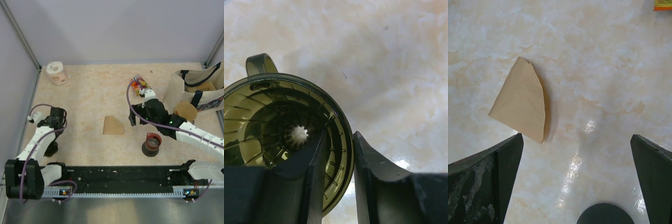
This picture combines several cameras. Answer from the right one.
How far back from the lens is the coffee filter at column 523, row 100?
(A) 2.7 inches (B) 11.4 inches (C) 5.5 inches (D) 1.3 inches
B
Right or left: which way to slide the gripper toward the coffee filter at column 523, row 100?
(A) right (B) left
B
